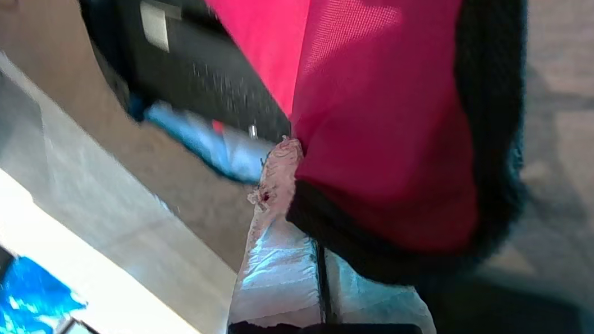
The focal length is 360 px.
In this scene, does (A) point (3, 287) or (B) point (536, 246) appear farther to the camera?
(A) point (3, 287)

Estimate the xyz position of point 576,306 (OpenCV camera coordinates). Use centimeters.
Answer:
(38.3, 19.2, 51.8)

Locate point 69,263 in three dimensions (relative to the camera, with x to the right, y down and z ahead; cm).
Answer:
(-88.8, 37.7, 136.5)

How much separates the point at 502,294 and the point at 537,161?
0.791ft

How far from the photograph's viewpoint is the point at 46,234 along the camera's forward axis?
1.235m

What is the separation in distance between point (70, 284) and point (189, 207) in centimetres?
119.5

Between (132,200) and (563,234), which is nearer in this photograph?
(563,234)

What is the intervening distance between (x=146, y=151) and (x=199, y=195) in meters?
0.126

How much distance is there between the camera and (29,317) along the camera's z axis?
4.509 feet

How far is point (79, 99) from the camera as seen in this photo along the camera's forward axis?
2.114 feet

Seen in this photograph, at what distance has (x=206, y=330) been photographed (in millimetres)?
1214

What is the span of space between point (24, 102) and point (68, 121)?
0.117 meters

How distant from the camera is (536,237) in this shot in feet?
1.531

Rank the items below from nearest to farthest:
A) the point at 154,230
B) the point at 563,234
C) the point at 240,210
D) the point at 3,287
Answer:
the point at 563,234
the point at 240,210
the point at 154,230
the point at 3,287

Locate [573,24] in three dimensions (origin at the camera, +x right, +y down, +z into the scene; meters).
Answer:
(0.225, -0.116, 0.312)

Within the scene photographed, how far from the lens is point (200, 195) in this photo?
0.690m

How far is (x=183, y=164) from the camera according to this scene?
0.647 meters

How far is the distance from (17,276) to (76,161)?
3.128ft

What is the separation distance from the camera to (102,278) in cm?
132.3

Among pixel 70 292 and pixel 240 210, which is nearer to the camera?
pixel 240 210

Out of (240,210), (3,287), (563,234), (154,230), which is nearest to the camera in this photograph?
(563,234)

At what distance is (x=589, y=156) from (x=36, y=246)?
1.678m

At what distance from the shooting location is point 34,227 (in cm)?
123.8
